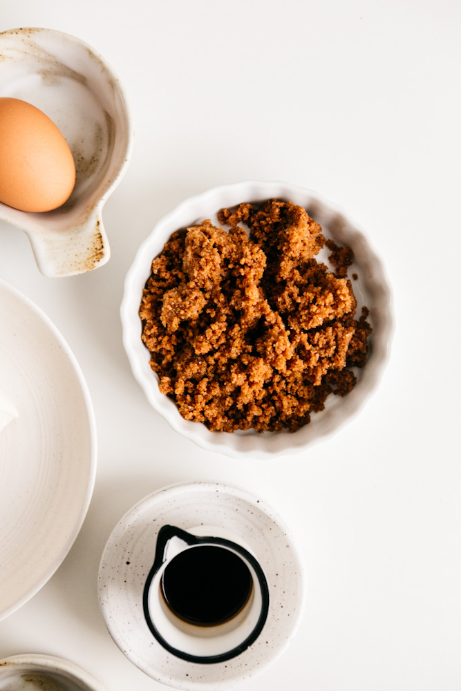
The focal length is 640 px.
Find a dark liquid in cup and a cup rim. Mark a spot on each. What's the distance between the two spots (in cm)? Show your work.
Dark liquid in cup: pixel (207, 585), depth ≈ 31.2 cm
Cup rim: pixel (196, 543), depth ≈ 26.3 cm
Difference in the image plane ≈ 3.6 cm
Depth difference = 31.2 - 26.3 = 4.9 cm
Distance = √(difference in the image plane² + depth difference²) = √(3.6² + 4.9²) = 6.1 cm
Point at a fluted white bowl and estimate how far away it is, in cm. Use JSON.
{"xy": [363, 292], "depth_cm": 31.3}
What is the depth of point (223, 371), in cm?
29.2
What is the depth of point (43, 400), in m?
0.31
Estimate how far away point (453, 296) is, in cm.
33.5
